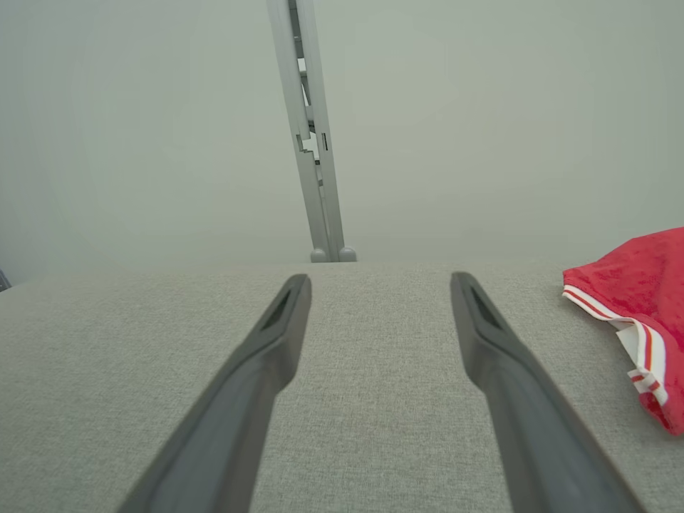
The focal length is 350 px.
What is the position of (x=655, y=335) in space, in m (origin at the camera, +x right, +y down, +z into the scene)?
(0.219, 0.056, 0.226)

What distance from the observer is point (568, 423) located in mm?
59

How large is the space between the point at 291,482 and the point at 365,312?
174 mm

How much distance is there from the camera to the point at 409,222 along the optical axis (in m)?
0.781

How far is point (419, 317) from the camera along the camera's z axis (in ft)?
1.115

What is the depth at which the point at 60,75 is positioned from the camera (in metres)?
0.777

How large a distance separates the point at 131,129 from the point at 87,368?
0.648 meters

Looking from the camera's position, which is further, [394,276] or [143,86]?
[143,86]

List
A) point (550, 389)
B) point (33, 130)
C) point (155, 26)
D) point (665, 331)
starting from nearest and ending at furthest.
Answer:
point (550, 389)
point (665, 331)
point (155, 26)
point (33, 130)

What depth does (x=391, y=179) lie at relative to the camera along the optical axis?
0.747m

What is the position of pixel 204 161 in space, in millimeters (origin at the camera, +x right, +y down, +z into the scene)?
(-306, -214, 808)

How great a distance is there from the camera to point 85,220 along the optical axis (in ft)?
3.067

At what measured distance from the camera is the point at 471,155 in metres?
0.694

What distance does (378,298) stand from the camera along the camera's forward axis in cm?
38.2

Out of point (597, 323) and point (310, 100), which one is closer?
point (597, 323)

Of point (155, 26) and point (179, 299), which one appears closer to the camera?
point (179, 299)

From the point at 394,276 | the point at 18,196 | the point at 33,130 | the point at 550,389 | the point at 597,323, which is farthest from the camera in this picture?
the point at 18,196

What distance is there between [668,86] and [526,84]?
0.840ft

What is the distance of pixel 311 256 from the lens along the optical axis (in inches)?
33.94

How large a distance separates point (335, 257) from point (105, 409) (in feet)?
2.003

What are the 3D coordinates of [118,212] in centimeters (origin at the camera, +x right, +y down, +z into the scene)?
(-55.5, -11.0, 90.7)

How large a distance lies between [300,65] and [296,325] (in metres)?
0.716

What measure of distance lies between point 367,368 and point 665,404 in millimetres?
197
